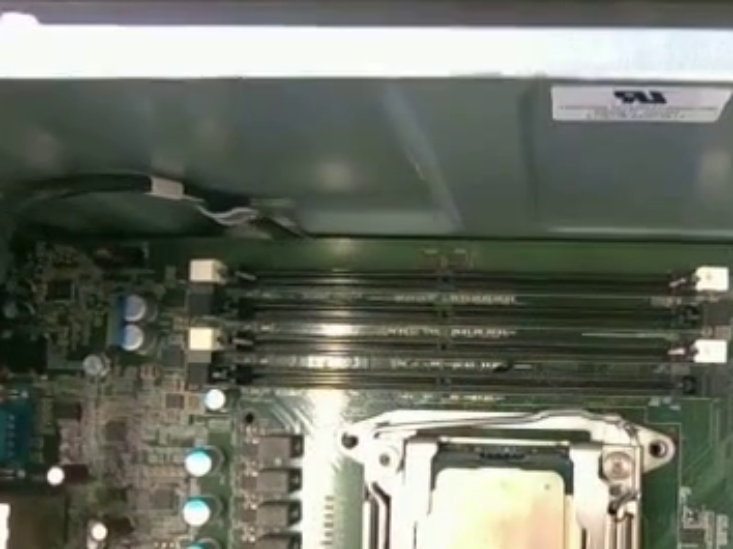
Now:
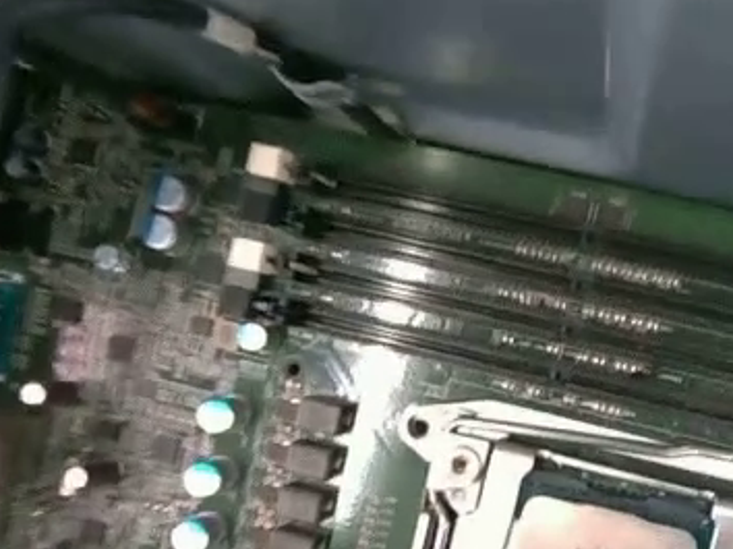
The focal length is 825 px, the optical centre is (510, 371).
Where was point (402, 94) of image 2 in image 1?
[292, 205]
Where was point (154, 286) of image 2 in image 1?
[133, 379]
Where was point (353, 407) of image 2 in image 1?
[299, 436]
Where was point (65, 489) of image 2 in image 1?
[91, 544]
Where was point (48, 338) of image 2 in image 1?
[56, 435]
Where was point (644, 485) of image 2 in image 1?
[520, 446]
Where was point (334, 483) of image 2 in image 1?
[296, 495]
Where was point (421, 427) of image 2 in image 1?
[352, 440]
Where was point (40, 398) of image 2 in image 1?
[60, 479]
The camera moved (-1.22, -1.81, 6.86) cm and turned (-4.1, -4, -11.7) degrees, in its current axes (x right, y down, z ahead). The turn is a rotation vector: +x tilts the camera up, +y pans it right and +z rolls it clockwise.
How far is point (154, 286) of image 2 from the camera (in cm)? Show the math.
Match in image 1: (133, 379)
Lens distortion: small
Without the rotation = (133, 379) rotated by (4.1, 4, 11.7) degrees = (210, 252)
Shift in x = 210 − 154 = 56 px
Pixels from centre = 210 − 510 = -300 px
Depth = (focal length × move right − pixels from centre × move ahead) ÷ shift = (825 × (-1.22) − (-300) × 6.86) ÷ 56 = (-1006.5 − (-2058)) ÷ 56 = 1051.5 ÷ 56 = 18.8 cm
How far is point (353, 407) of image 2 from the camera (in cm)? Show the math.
Match in image 1: (299, 436)
Lens distortion: small
Without the rotation = (299, 436) rotated by (4.1, 4, 11.7) degrees = (357, 339)
Shift in y = 339 − 407 = -68 px
Pixels from centre = 339 − 371 = -32 px
Depth = (focal length × move down − pixels from centre × move ahead) ÷ shift = (825 × (-1.81) − (-32) × 6.86) ÷ (-68) = (-1493.25 − (-219.52)) ÷ (-68) = -1273.73 ÷ (-68) = 18.7 cm
